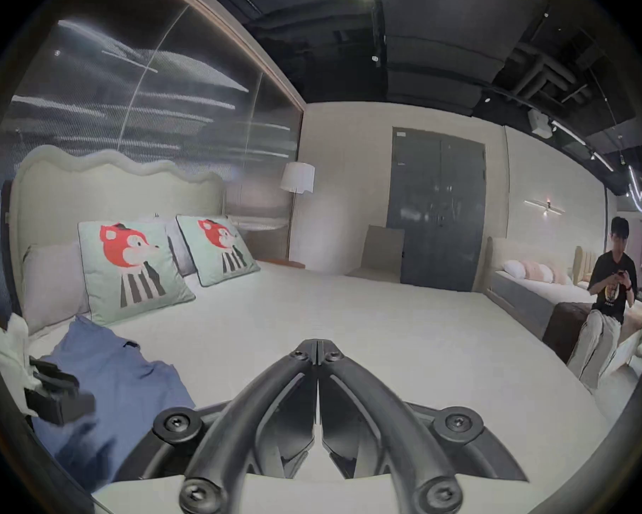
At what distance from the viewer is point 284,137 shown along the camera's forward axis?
91.66 inches

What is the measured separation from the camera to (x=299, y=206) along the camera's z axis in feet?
9.414

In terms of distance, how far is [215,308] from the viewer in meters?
0.640

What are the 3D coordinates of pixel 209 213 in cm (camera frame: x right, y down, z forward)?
(-82.0, -31.8, 130.9)

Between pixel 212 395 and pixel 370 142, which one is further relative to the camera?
pixel 370 142

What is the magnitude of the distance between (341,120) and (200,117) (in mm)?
2145

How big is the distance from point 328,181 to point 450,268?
2121 millimetres

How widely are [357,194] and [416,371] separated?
8.255ft

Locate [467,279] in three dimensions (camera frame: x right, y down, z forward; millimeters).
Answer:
(2091, 324, 2383)

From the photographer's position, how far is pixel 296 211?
113.79 inches

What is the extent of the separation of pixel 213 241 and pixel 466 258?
2.954m

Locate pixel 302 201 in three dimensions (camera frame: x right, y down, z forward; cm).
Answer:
(-26.9, -80.0, 285.0)

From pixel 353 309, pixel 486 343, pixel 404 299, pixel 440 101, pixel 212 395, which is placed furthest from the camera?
pixel 440 101

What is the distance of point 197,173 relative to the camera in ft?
3.839

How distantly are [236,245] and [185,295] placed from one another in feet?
1.534

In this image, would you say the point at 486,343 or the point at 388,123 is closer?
the point at 486,343

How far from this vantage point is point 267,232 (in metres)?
2.283

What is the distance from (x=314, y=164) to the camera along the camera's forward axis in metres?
2.732

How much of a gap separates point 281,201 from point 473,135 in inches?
117.68

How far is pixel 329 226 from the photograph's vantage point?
109.99 inches

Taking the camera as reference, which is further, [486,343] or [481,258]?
[481,258]

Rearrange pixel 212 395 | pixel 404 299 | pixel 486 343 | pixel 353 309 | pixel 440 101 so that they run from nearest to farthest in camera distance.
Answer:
1. pixel 212 395
2. pixel 486 343
3. pixel 353 309
4. pixel 404 299
5. pixel 440 101

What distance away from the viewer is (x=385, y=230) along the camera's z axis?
73.62 inches
